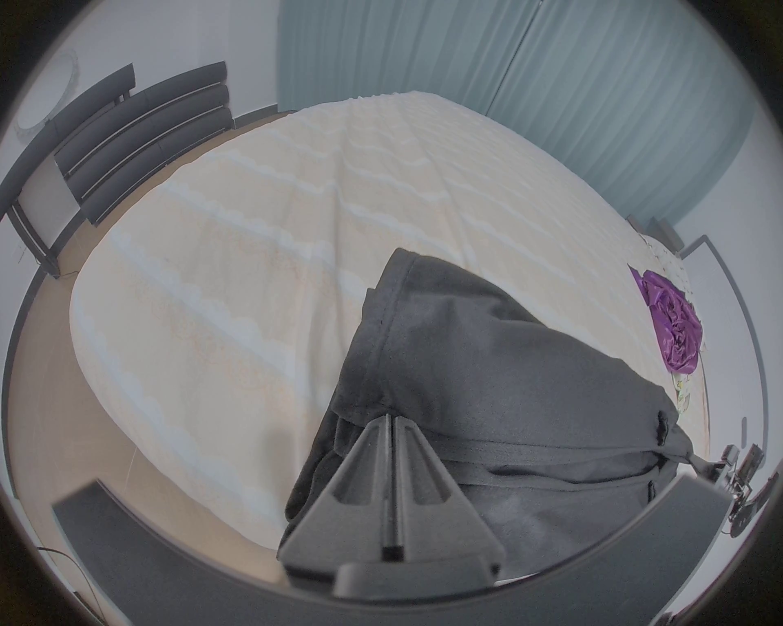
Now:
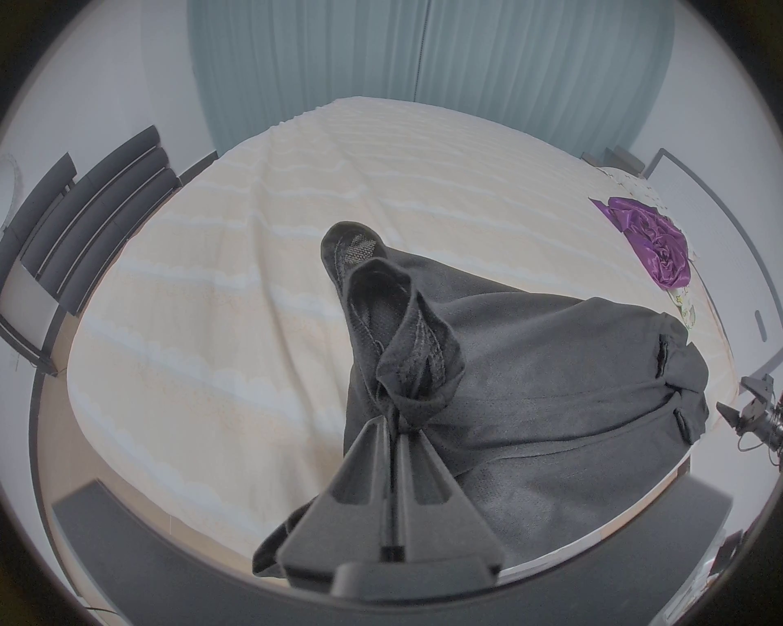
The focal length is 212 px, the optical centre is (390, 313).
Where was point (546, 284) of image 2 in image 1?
[581, 339]
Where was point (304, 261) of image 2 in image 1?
[381, 251]
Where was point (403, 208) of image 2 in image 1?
[476, 228]
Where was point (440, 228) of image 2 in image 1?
[507, 258]
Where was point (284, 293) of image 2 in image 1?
[358, 279]
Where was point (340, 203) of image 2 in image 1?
[418, 202]
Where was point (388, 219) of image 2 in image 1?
[463, 234]
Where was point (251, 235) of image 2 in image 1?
[326, 205]
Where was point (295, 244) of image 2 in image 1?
[373, 230]
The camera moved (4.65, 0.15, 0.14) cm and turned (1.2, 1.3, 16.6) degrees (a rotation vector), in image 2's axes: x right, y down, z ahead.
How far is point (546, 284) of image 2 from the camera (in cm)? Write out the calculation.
Same point in image 1: (581, 339)
Lens distortion: too large to triangulate
Estimated depth ≈ 18.5 cm
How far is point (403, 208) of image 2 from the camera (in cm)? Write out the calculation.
Same point in image 1: (476, 228)
Lens distortion: too large to triangulate
Estimated depth ≈ 21.7 cm
